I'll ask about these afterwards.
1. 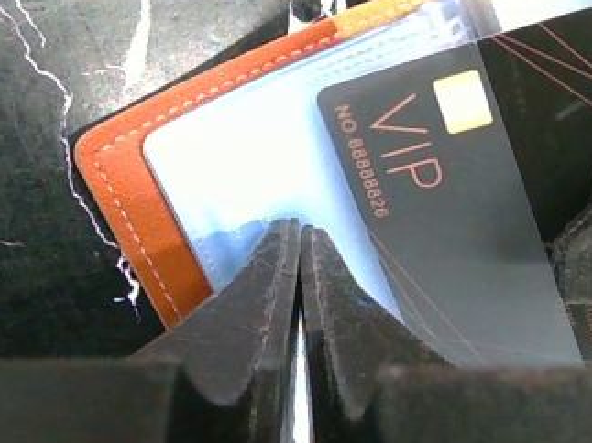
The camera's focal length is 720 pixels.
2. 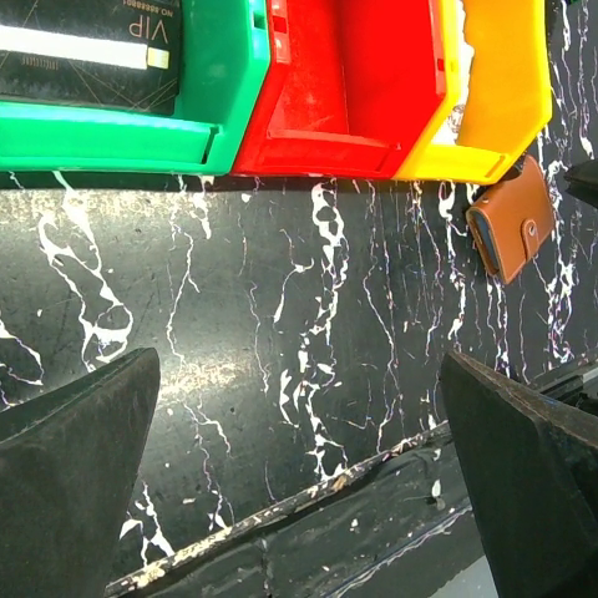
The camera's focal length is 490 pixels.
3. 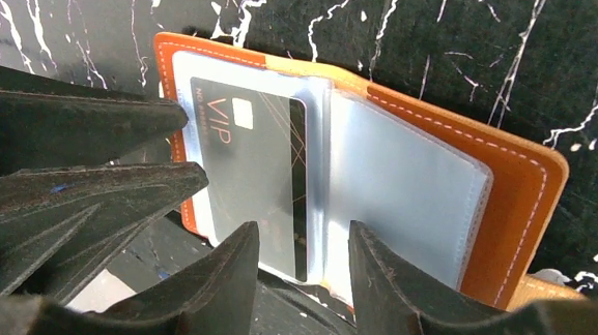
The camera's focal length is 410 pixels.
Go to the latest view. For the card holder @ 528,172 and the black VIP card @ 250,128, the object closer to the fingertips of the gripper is the black VIP card.
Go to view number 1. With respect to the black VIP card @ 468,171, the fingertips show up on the left side of the frame.
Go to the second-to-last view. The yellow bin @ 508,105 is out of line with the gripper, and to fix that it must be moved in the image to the left.
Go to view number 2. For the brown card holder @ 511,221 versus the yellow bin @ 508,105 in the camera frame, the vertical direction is down.
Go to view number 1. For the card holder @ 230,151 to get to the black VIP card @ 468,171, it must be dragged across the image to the right.
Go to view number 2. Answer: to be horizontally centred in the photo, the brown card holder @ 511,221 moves left.
